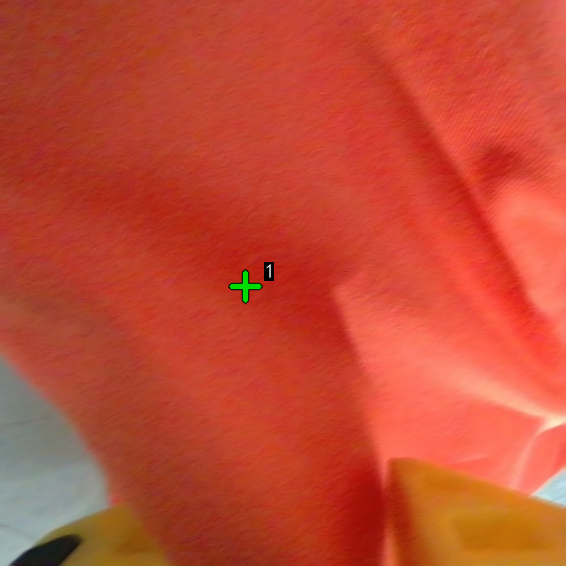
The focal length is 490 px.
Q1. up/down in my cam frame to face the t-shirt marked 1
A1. up

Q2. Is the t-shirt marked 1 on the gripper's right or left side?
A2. left

